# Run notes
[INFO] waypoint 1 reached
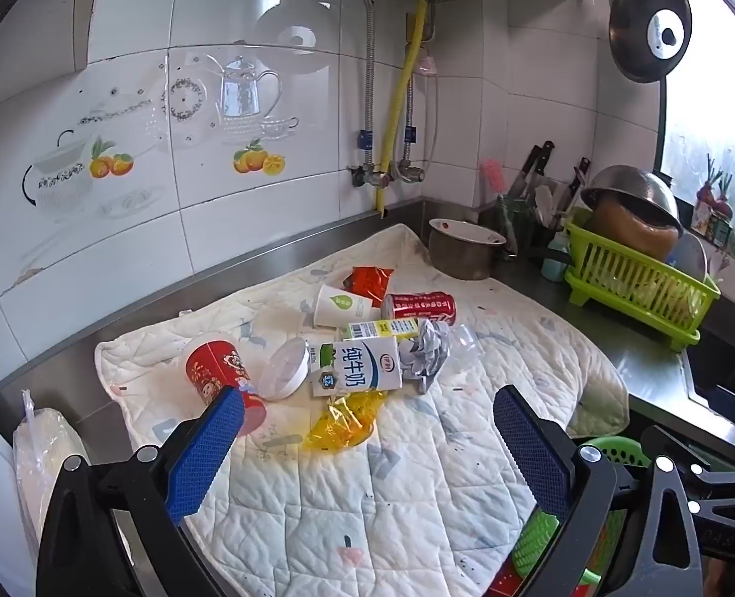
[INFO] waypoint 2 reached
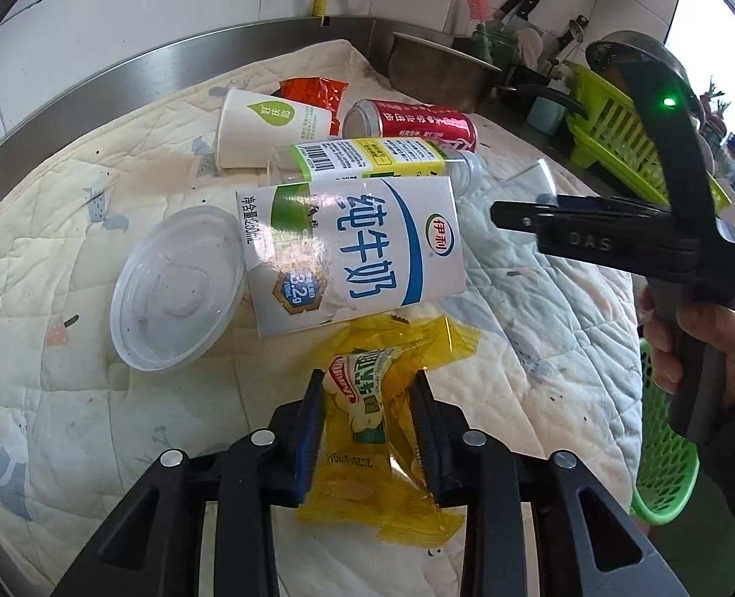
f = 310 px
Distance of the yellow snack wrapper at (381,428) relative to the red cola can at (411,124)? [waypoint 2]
Looks like 21.4 cm.
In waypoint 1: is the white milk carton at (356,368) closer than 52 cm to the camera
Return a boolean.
true
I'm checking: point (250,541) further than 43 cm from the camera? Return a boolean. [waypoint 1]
false
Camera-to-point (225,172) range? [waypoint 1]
41.4 cm, roughly.
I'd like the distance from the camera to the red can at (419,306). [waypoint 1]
Looks like 46.7 cm.
